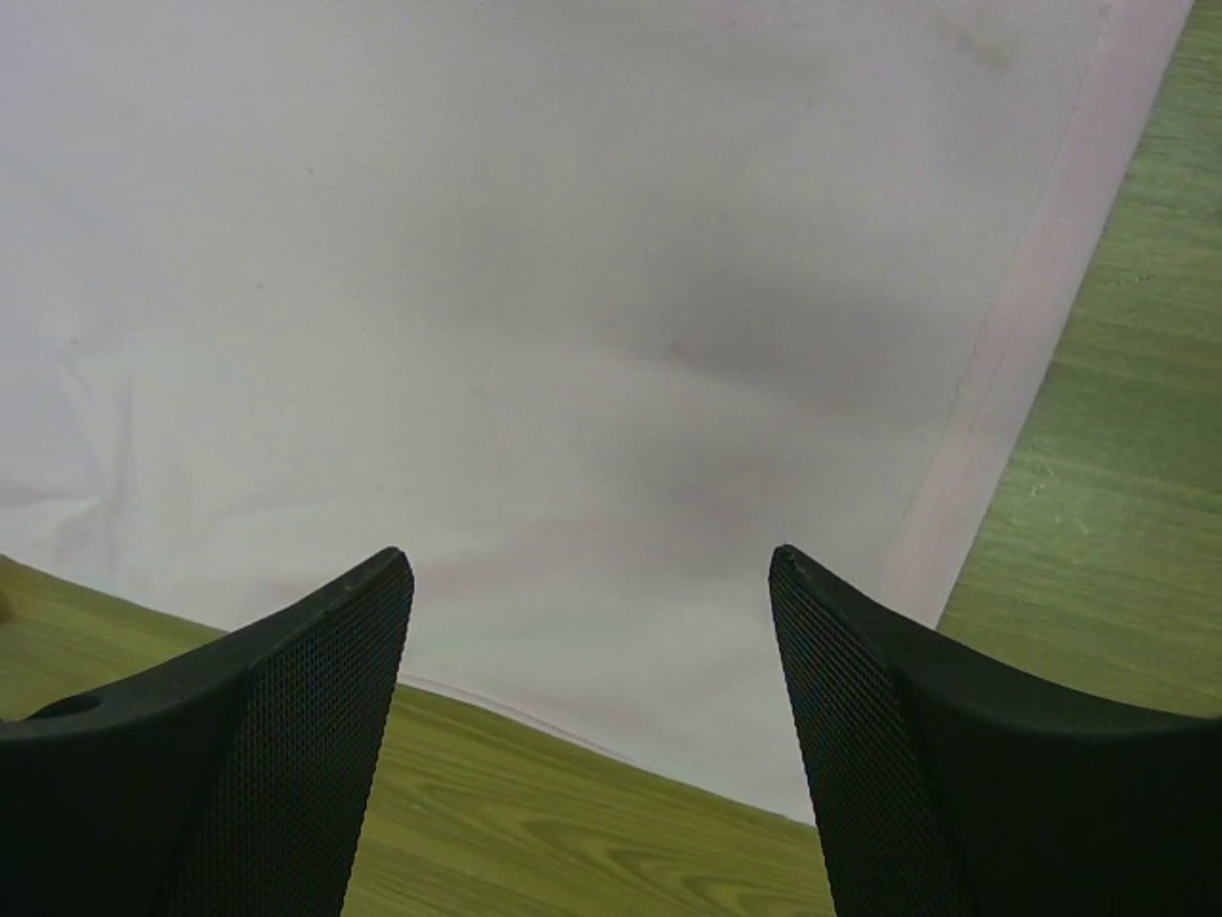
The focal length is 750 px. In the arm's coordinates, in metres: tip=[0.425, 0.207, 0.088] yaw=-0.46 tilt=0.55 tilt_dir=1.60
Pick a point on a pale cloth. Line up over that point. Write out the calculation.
Pale cloth: pixel (575, 287)
Where the gripper would land: (663, 440)
Error right in the picture ≈ -0.024 m
Error up in the picture ≈ 0.043 m
Picture right, in the arm's axes = (cos(yaw), sin(yaw)) = (cos(-0.46), sin(-0.46)) = (0.896, -0.444)
Picture up, in the arm's axes = (-sin(yaw), cos(yaw)) = (0.444, 0.896)
Move = error right · picture right + error up · picture up = -0.024 · (0.896, -0.444) + 0.043 · (0.444, 0.896) = (-0.002, 0.049) m
Target = tip + move = (0.425, 0.207) + (-0.002, 0.049) = (0.423, 0.256) m
Distance to move = √((-0.002)² + 0.049²) = 0.049 m
Lined up before the move (within 0.02 m)? 0.049 ≥ 0.02, so no
